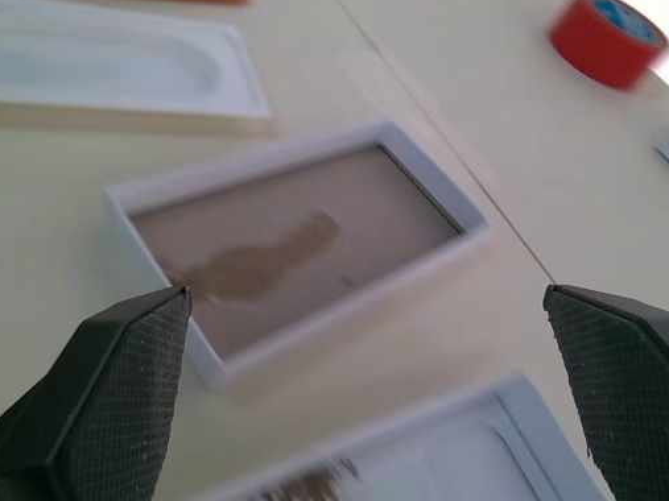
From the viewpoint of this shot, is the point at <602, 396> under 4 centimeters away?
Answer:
No
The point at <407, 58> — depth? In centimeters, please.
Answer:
43.5
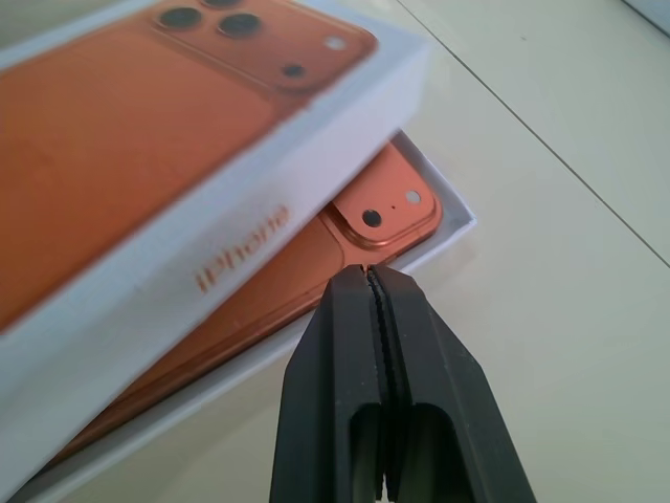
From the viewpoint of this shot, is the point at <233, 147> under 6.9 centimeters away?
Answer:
No
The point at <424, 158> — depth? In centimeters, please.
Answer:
17.6
